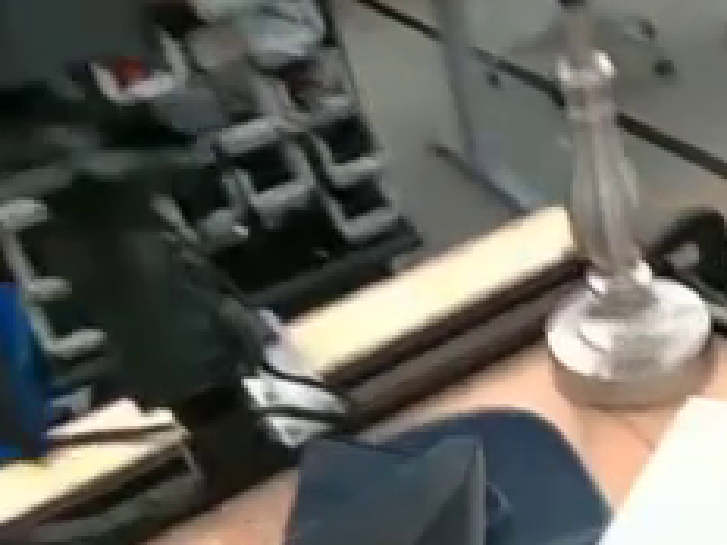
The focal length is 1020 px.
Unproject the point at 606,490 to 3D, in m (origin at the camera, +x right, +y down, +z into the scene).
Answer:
(0.163, 0.147, 0.660)

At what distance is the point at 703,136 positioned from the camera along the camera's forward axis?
291.8cm

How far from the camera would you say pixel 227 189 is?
2486 millimetres

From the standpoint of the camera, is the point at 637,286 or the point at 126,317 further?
the point at 637,286

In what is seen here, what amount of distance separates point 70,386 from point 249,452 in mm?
1763

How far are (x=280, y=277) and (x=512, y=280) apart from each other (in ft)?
5.645

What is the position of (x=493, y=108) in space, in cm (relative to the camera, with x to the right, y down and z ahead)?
(44.9, -55.8, 342.6)

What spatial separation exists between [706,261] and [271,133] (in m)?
1.727

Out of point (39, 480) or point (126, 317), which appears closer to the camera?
point (126, 317)

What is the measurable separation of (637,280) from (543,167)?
2293 millimetres

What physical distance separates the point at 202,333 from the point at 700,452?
0.259 metres

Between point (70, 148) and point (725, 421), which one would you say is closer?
point (70, 148)

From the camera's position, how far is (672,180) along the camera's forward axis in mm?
2738

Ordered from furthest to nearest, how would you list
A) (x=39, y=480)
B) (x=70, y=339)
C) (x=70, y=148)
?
1. (x=70, y=339)
2. (x=39, y=480)
3. (x=70, y=148)

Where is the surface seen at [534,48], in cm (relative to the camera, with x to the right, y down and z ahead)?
(61.5, -80.1, 358.1)

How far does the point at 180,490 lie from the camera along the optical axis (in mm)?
775

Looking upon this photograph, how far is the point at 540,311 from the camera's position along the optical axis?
838mm

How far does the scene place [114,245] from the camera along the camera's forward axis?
0.367 metres

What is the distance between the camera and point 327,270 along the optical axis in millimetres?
2591

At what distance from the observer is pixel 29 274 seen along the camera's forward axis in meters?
2.446

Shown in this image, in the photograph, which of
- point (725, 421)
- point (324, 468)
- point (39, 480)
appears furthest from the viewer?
point (39, 480)

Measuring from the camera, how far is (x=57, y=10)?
11.89 inches

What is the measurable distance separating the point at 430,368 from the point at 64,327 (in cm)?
179.5
